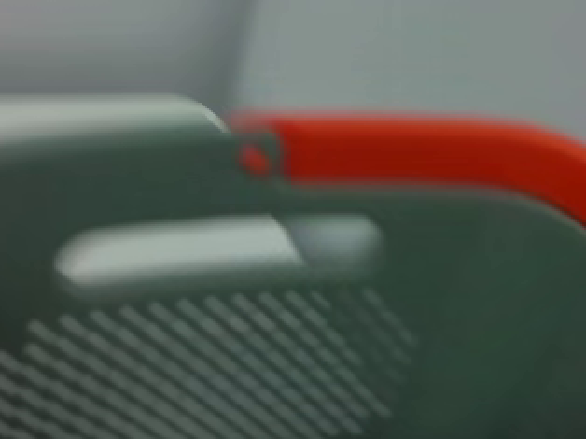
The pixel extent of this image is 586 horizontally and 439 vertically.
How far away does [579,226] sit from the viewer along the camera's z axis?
0.391m

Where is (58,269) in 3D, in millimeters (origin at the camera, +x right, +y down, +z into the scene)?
(-71, 15, 350)

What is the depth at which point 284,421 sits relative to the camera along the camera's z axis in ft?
1.442

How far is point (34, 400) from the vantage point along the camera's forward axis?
1.261 feet

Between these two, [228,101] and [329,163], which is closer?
[329,163]

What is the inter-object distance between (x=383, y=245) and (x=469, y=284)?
0.143ft

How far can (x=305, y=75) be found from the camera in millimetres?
653

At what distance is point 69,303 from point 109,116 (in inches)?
12.78

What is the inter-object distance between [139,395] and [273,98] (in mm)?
324

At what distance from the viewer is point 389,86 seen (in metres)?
0.574

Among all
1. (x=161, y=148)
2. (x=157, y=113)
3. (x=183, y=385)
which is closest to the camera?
(x=161, y=148)

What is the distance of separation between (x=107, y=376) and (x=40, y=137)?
10.5 centimetres

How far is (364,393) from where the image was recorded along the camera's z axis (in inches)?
17.44

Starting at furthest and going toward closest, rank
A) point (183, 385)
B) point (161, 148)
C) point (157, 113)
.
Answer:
point (157, 113)
point (183, 385)
point (161, 148)

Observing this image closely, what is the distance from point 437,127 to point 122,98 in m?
0.373

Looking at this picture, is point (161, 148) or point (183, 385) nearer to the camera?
point (161, 148)

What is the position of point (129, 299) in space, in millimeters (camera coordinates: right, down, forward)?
(-53, 26, 374)

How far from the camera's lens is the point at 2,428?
38.6 cm

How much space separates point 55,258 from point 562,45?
0.224m

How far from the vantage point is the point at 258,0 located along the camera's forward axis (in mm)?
698

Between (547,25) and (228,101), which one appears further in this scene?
(228,101)

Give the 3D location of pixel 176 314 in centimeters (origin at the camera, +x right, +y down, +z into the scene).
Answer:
(-3.9, 3.2, 38.6)

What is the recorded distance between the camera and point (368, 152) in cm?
36.6
